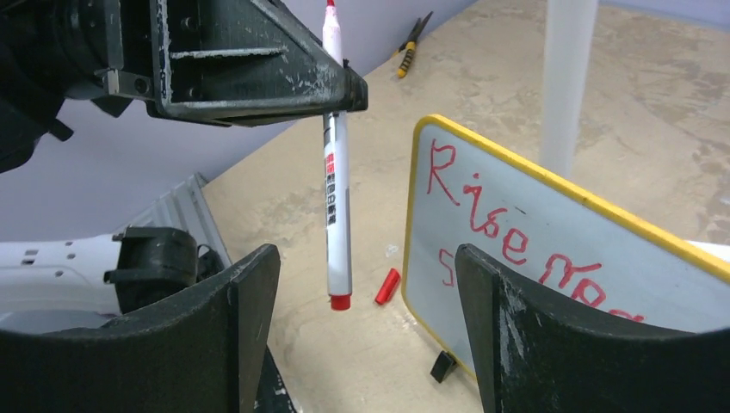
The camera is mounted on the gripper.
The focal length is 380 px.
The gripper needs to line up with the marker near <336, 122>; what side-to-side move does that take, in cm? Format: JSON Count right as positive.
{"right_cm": -1.3}
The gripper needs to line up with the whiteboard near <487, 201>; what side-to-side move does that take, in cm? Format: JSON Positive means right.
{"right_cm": 7.3}
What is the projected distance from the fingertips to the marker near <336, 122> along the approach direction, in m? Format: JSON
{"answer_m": 0.052}
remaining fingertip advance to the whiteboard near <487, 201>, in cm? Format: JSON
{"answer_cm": 8.0}
